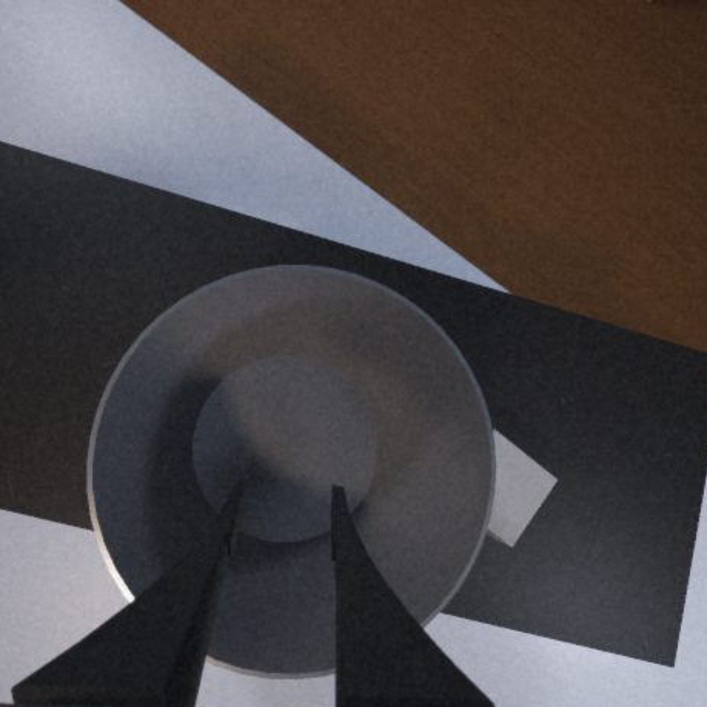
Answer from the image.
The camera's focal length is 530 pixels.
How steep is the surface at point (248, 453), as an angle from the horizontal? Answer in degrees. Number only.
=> 0
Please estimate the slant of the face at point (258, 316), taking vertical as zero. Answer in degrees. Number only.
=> 9
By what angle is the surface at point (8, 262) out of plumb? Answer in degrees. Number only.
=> 90
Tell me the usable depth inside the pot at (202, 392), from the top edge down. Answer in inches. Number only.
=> 6
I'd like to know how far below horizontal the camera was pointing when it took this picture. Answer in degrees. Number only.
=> 78
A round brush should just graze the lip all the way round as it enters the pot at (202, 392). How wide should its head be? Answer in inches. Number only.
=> 7
